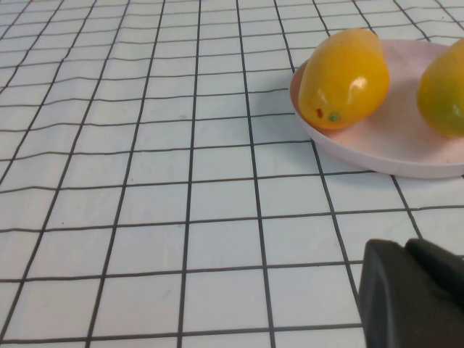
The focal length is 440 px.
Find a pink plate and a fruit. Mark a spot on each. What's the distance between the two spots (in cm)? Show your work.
Pink plate: pixel (391, 144), depth: about 33.5 cm
Fruit: pixel (344, 78), depth: about 30.6 cm
Offset across the image: about 6.1 cm
Depth offset = 33.5 - 30.6 = 2.9 cm
Total distance = sqrt(offset across the image^2 + depth offset^2) = sqrt(6.1^2 + 2.9^2) = 6.8 cm
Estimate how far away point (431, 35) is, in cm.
46.7
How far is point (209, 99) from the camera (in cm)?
40.3
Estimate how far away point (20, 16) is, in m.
0.588
